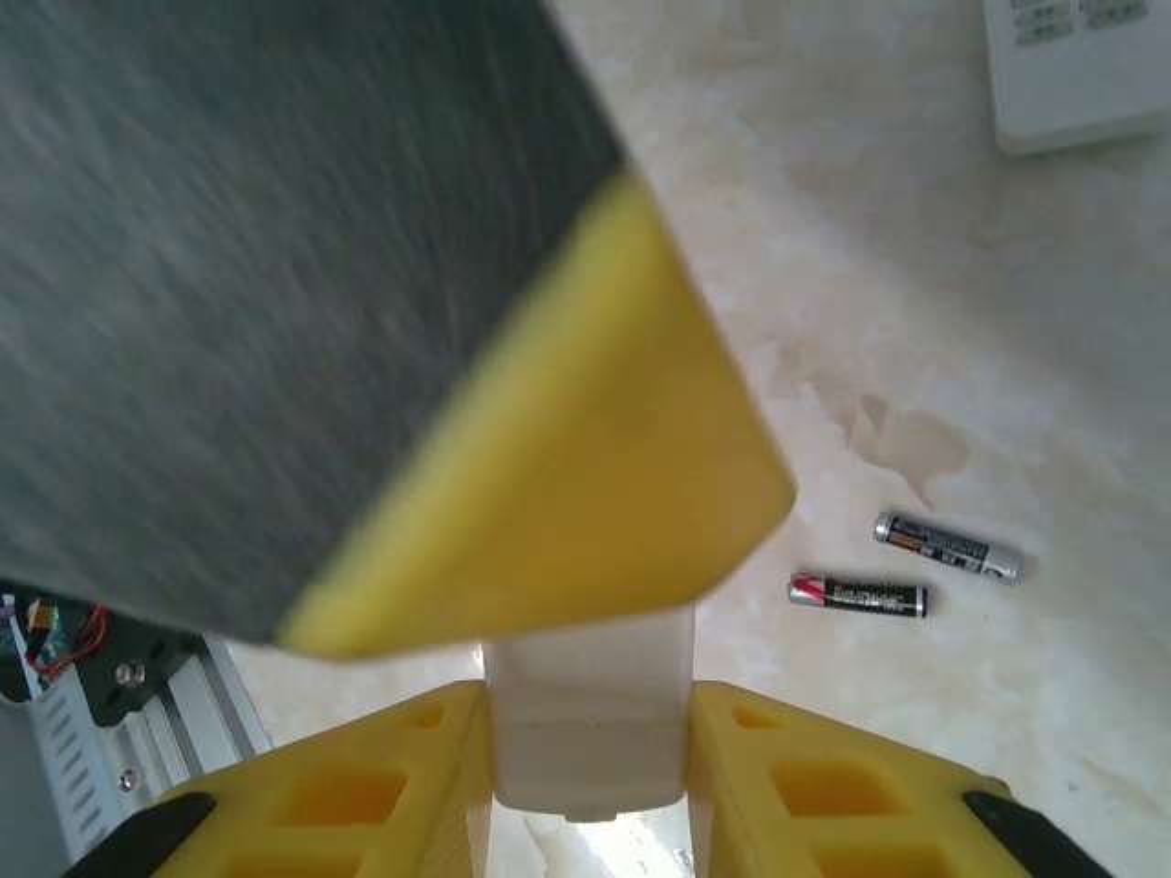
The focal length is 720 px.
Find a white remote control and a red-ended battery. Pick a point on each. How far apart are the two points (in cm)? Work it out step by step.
White remote control: pixel (1080, 68), depth ≈ 23.8 cm
Red-ended battery: pixel (888, 599), depth ≈ 22.6 cm
Offset across the image ≈ 18.8 cm
Depth offset = 23.8 - 22.6 = 1.2 cm
Total distance = √(offset across the image² + depth offset²) = √(18.8² + 1.2²) = 18.8 cm
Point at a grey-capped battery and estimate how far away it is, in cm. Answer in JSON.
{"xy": [985, 558], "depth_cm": 21.8}
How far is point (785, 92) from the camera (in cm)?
30.0
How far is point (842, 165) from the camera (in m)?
0.280
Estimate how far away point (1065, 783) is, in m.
0.203
